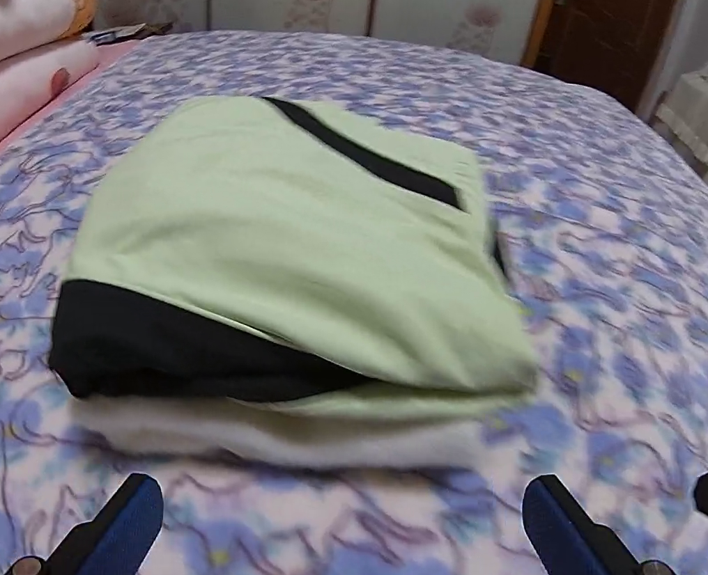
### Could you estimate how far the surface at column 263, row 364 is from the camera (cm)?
About 20.1 cm.

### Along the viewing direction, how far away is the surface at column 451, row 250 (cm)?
Approximately 27.0 cm.

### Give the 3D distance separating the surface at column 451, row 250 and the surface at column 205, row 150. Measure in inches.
It comes to 7.1 in.

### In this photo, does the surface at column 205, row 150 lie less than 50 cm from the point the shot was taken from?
yes

